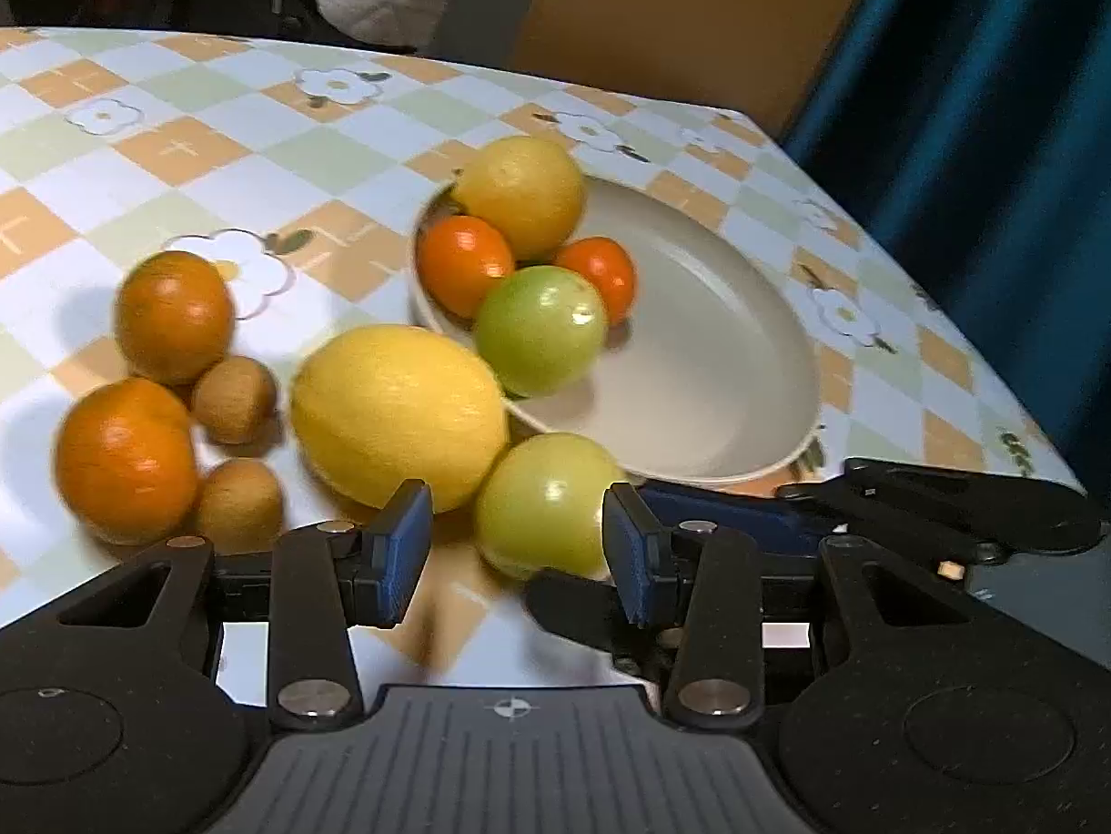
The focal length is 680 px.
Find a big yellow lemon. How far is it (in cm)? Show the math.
Position in the image: (398, 412)
Endpoints: (288, 409), (509, 425)
Apparent size = √((509 - 288)² + (425 - 409)²) = 222 px
Physical size ≈ 6.4 cm
Distance = focal length · physical size / apparent size = 680 · 6.4 / 222 = 19.6 cm
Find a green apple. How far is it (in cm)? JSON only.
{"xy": [546, 503], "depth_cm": 18.1}
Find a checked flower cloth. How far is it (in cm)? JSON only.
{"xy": [29, 177], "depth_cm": 25.4}
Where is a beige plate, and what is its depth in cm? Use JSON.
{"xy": [718, 350], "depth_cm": 31.6}
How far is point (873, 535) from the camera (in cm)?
15.7
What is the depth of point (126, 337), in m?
0.186
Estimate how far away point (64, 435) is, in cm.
14.8
